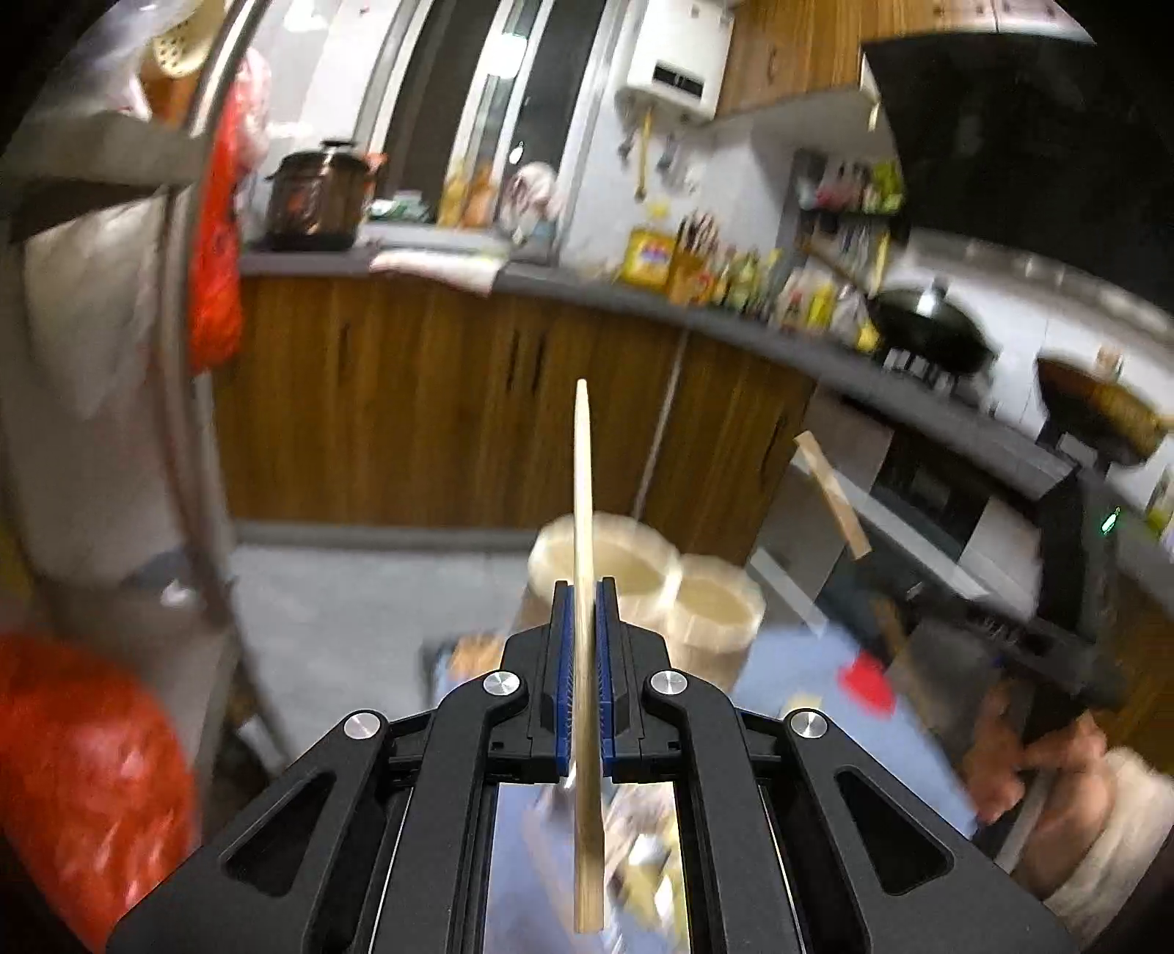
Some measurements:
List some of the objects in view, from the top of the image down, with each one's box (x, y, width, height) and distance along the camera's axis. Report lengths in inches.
- condiment bottle: [437, 161, 32, 67]; 49.0 in
- condiment bottle: [461, 164, 36, 64]; 51.3 in
- yellow container: [620, 227, 56, 64]; 53.3 in
- black wok: [803, 243, 193, 133]; 26.2 in
- white cloth: [369, 250, 137, 46]; 34.6 in
- wooden cabinet: [216, 277, 463, 251]; 39.0 in
- wooden cabinet: [643, 337, 170, 228]; 37.3 in
- beige cup: [515, 513, 165, 119]; 10.6 in
- beige cup: [663, 556, 102, 137]; 12.4 in

